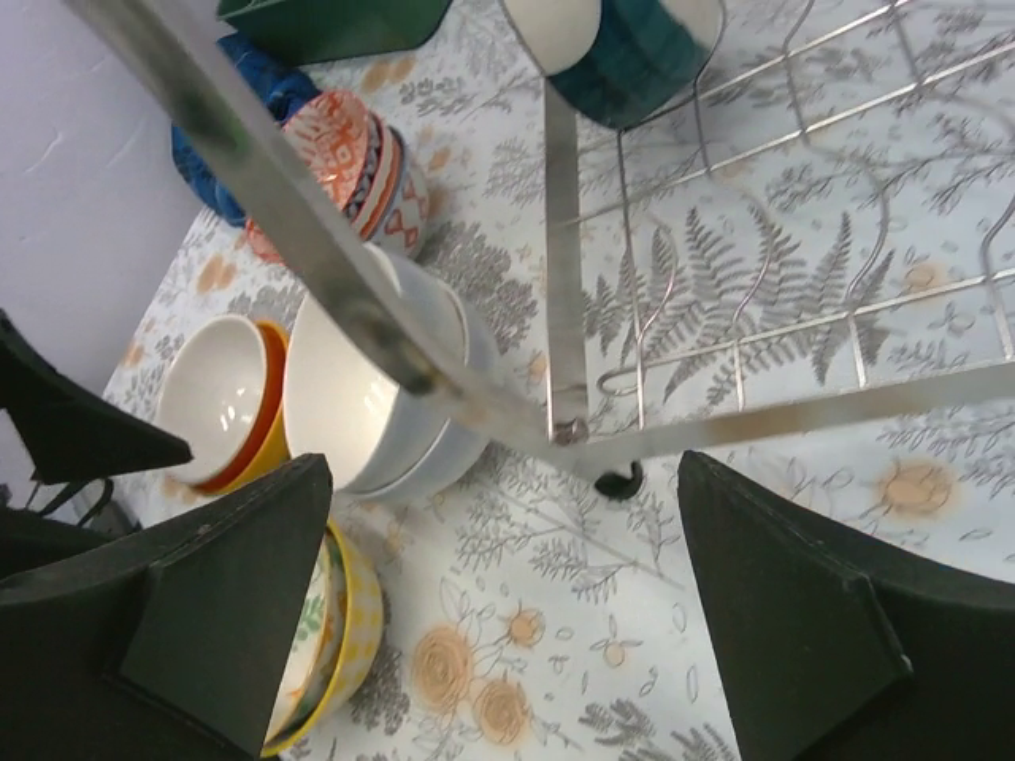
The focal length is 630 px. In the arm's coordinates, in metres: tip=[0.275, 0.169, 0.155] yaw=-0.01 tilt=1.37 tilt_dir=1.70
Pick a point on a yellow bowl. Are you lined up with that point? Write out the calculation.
Yellow bowl: pixel (365, 611)
Spot straight below the gripper: (710, 558)
Error right in the image ≈ -0.160 m
Error up in the image ≈ -0.014 m
Image right, in the arm's axes = (cos(yaw), sin(yaw)) = (cos(-0.01), sin(-0.01)) = (1.000, -0.010)
Image up, in the arm's axes = (-sin(yaw), cos(yaw)) = (0.010, 1.000)
Move = error right * image right + error up * image up = -0.160 * (1.000, -0.010) + (-0.014) * (0.010, 1.000) = (-0.160, -0.012) m
Goal = tip + move = (0.275, 0.169) + (-0.160, -0.012) = (0.115, 0.157) m
Length of the move = sqrt((-0.160)^2 + (-0.012)^2) = 0.160 m
Lined up (within 0.02 m)? 0.160 >= 0.02, so no
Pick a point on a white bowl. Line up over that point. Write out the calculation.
White bowl: pixel (213, 387)
Spot straight below the gripper: (710, 558)
Error right in the image ≈ -0.330 m
Error up in the image ≈ 0.150 m
Image right, in the arm's axes = (cos(yaw), sin(yaw)) = (cos(-0.01), sin(-0.01)) = (1.000, -0.010)
Image up, in the arm's axes = (-sin(yaw), cos(yaw)) = (0.010, 1.000)
Move = error right * image right + error up * image up = -0.330 * (1.000, -0.010) + 0.150 * (0.010, 1.000) = (-0.329, 0.153) m
Goal = tip + move = (0.275, 0.169) + (-0.329, 0.153) = (-0.054, 0.322) m
Length of the move = sqrt((-0.329)^2 + 0.153^2) = 0.363 m
Lined up before moving (within 0.02 m)? 0.363 >= 0.02, so no
